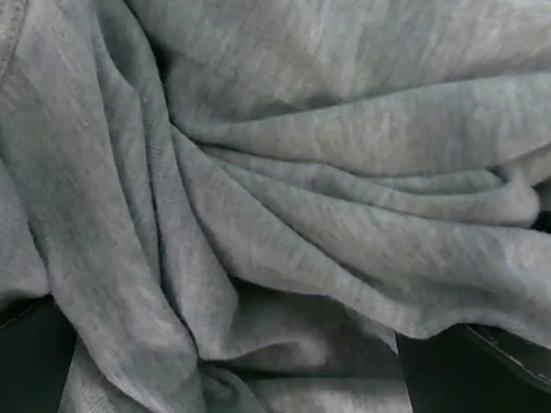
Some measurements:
What depth does the camera see point column 129, row 31 at (cm)? Return JSON.
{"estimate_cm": 11.7}
How far does point column 188, row 17 lie from the point of view of this shot (cm)? Return JSON.
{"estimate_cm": 11.8}
Camera-to-point column 330, row 252 range (cm)? Return JSON.
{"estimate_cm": 11.8}
Not the pixel distance, the real one: how far is point column 129, row 31 from point column 188, row 17 (cm)? Return JSON.
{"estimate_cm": 1.3}
